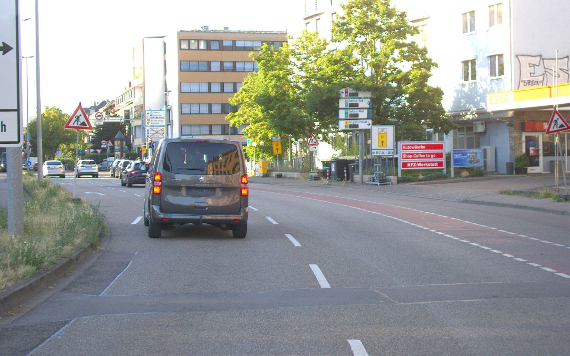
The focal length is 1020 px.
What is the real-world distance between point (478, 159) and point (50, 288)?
4413 centimetres

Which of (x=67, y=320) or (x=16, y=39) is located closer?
(x=67, y=320)

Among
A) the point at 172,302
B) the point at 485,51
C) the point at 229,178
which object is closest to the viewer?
the point at 172,302

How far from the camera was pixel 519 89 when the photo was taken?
51427 millimetres

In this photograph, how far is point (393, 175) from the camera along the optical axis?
52.5 m

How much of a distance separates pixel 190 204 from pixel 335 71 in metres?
38.0

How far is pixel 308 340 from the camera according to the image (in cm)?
844

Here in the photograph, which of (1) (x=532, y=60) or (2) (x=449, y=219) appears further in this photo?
(1) (x=532, y=60)

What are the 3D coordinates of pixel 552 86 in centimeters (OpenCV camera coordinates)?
(1287, -420, 4863)

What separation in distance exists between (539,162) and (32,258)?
45.6m

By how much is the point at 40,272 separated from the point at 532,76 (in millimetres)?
46012

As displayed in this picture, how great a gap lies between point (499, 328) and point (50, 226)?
9.11m

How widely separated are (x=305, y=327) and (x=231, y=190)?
935cm

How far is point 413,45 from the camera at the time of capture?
183 ft

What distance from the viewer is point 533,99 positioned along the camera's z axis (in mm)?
50261

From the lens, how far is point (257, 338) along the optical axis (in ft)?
28.3

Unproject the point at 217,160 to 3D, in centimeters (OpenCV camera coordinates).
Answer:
(-117, -25, 1827)

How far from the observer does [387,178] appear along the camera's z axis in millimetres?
52138

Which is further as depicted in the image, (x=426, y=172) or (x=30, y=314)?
(x=426, y=172)

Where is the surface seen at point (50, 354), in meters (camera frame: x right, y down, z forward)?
(-1.78, 1.37, 7.78)

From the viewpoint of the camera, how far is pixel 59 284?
38.6ft

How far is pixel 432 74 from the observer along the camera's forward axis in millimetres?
55126

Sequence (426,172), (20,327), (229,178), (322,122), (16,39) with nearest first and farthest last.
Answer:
(20,327)
(16,39)
(229,178)
(426,172)
(322,122)
